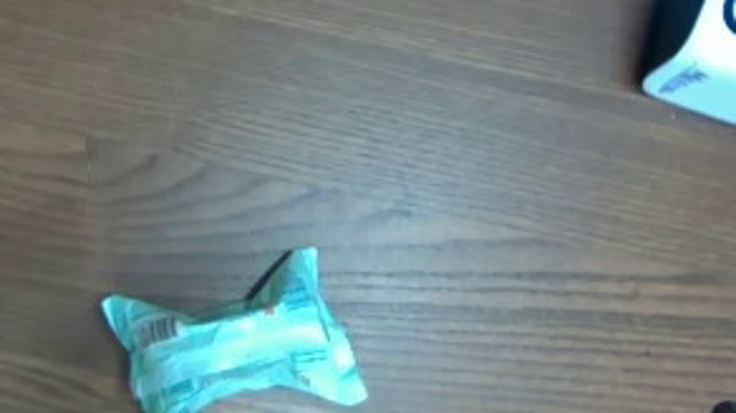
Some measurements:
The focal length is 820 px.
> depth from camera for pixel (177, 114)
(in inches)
17.8 in
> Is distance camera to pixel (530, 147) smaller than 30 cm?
No
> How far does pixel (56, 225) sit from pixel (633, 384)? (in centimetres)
33.7 cm
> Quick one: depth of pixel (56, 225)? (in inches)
17.0 in
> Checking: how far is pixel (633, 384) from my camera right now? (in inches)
19.5 in
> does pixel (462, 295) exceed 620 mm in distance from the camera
No
